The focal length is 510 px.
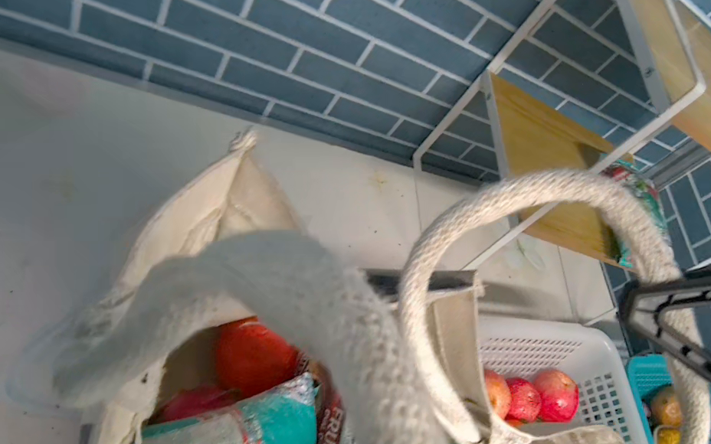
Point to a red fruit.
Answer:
(256, 354)

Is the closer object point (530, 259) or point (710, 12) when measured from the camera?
point (710, 12)

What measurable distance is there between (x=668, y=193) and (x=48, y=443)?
932mm

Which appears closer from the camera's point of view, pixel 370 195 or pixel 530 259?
pixel 370 195

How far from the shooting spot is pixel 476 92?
65.5 cm

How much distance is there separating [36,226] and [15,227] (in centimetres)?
1.3

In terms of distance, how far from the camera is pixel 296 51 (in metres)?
0.593

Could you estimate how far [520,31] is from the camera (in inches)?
23.19

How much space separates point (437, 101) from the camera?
677 millimetres

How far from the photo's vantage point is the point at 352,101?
0.661 meters

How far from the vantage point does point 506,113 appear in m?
0.601

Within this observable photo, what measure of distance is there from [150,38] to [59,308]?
256 mm

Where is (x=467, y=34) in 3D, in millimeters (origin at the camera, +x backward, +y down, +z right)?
(-595, -191, 131)

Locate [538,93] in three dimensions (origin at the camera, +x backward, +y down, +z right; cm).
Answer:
(-68.2, -15.6, 25.0)

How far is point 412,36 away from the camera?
1.929ft

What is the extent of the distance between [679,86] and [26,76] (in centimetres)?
56.4

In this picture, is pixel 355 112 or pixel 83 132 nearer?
pixel 83 132

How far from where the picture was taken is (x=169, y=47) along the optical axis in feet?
1.884
